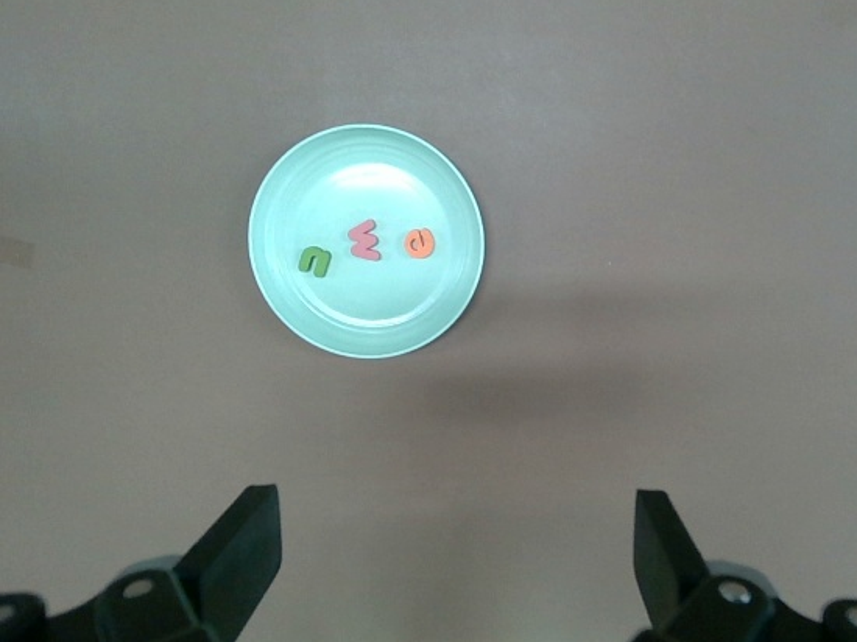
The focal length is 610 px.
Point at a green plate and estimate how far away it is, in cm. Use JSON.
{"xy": [366, 329], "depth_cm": 53.4}
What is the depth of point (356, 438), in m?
0.563
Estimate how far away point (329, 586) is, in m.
0.589
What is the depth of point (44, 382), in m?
0.550
